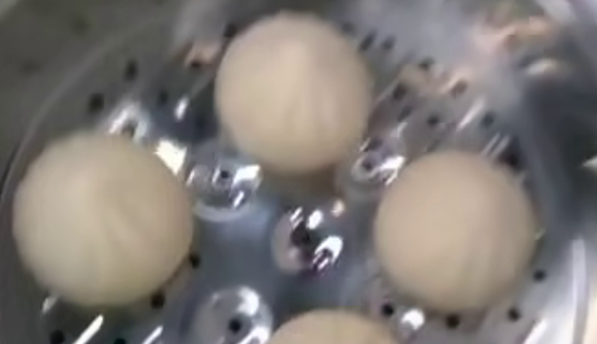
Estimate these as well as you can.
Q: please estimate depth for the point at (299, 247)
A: 0.292 meters.
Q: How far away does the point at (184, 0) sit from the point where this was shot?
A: 0.329 meters.
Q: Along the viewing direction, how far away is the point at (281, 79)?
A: 0.273 meters.
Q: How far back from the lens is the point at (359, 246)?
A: 0.294 meters.
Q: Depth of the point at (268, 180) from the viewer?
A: 0.305 meters.
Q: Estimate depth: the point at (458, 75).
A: 0.317 meters.
